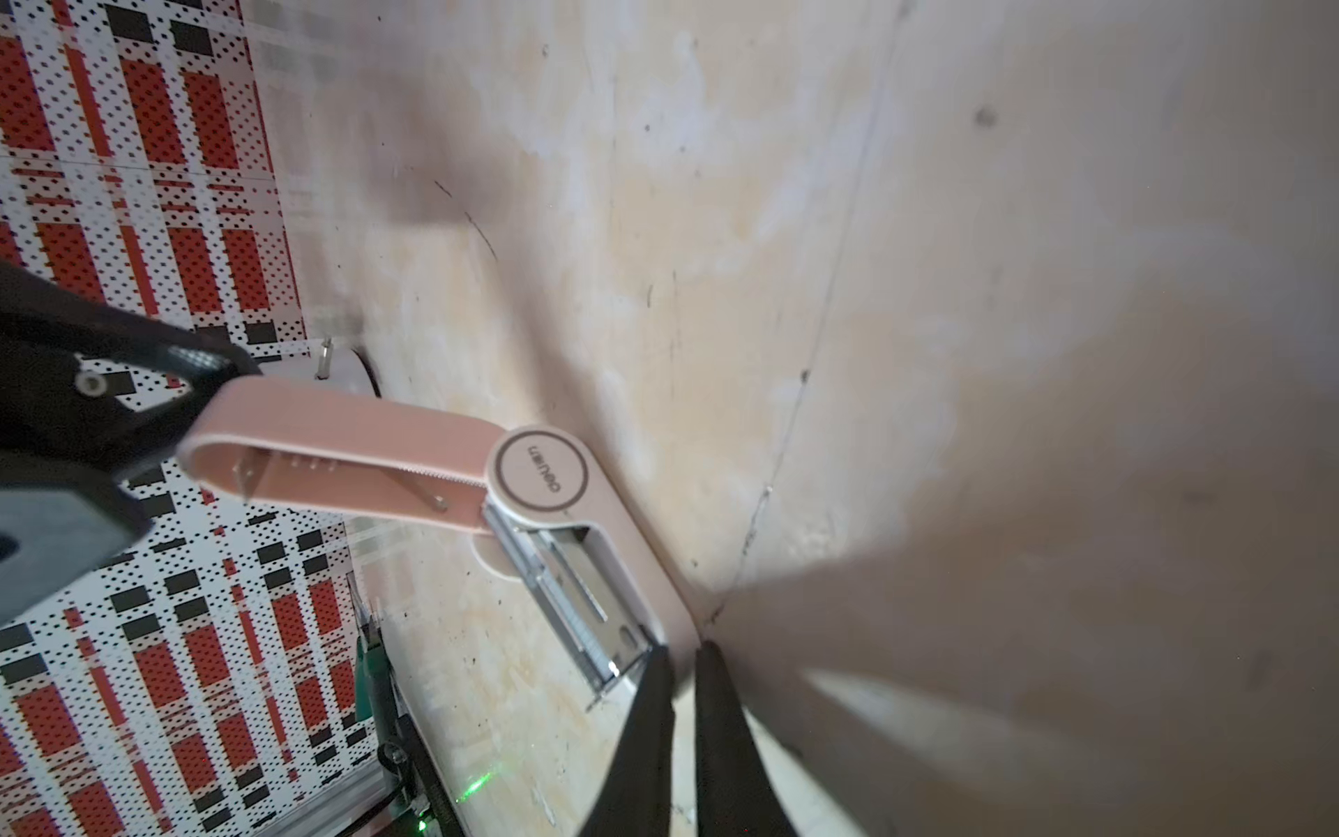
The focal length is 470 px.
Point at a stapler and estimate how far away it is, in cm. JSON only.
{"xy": [286, 443], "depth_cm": 9.6}
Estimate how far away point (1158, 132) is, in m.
0.040
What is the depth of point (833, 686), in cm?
7.8
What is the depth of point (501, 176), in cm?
12.1
